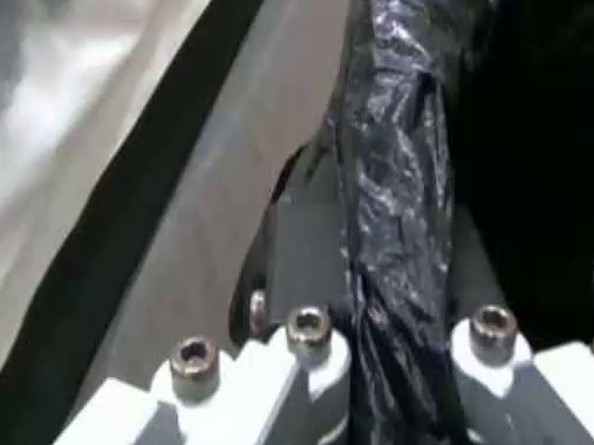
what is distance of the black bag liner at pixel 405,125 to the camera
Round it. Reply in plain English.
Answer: Its depth is about 11 cm.
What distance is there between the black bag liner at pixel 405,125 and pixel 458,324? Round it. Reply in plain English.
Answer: Roughly 3 cm in a straight line.
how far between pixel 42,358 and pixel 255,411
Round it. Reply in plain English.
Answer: Estimated: 30 cm.
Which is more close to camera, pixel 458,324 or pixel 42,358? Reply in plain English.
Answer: Closer: pixel 458,324
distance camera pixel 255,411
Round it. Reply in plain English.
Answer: Its depth is about 8 cm.
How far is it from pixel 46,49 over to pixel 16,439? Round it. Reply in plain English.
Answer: About 17 cm apart.
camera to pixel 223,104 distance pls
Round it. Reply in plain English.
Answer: It's roughly 52 cm from the lens.
